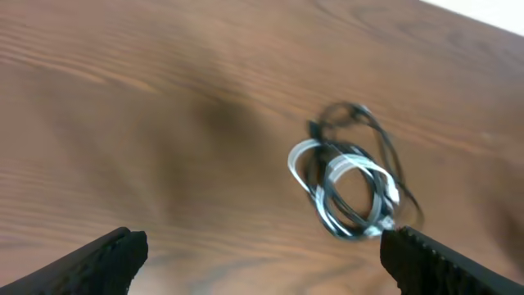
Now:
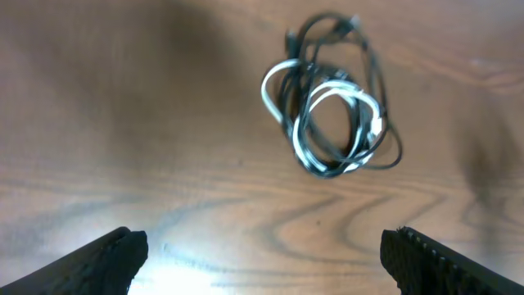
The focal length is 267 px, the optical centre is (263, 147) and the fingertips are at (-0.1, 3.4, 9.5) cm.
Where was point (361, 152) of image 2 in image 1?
[382, 216]
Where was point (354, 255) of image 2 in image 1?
out of view
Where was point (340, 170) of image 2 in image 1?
[363, 234]
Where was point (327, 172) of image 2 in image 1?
[351, 235]
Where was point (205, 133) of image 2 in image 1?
[242, 201]
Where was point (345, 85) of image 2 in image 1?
[361, 159]
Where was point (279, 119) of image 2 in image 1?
[307, 190]
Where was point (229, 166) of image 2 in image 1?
[262, 229]
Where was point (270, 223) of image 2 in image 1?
[301, 284]
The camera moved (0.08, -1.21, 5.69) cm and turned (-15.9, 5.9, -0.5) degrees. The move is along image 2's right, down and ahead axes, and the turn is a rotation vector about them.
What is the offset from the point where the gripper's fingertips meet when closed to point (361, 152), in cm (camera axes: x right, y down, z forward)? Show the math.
Match in image 1: (382, 216)
Lens distortion: small
Without the rotation = (382, 216) rotated by (15.9, -5.9, 0.5) degrees = (347, 140)
Parallax in x = 347 - 361 = -14 px
Pixels from centre = 347 - 263 = 84 px
Depth = (focal length * move right - pixels from centre * move ahead) / parallax = (267 * 0.08 - 84 * 5.69) / (-14) = (21.36 - 477.96) / (-14) = -456.6 / (-14) = 32.6 cm
Right of the camera = (x - centre x) * depth / focal length = (361 - 263) * 32.6 / 267 = 12.0 cm
Down from the camera = (y - centre y) * depth / focal length = (152 - 147) * 32.6 / 267 = 0.6 cm
From the fingertips = (right, down, depth) - fingertips = (12.0, 0.6, 32.6) - (-0.1, 3.4, 9.5) = (12.1, -2.8, 23.1) cm
Would closing now pinch that exact spot? no
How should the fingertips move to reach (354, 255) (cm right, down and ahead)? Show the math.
Match in image 1: out of view, so can't triangulate
Estimated depth ~ 31.9 cm
Right of the camera = (x - centre x) * depth / focal length = (354 - 263) * 31.9 / 267 = 10.9 cm
Down from the camera = (y - centre y) * depth / focal length = (255 - 147) * 31.9 / 267 = 12.9 cm
From the fingertips = (right, down, depth) - fingertips = (10.9, 12.9, 31.9) - (-0.1, 3.4, 9.5) = (11.0, 9.5, 22.4) cm
Would closing now pinch that exact spot? no
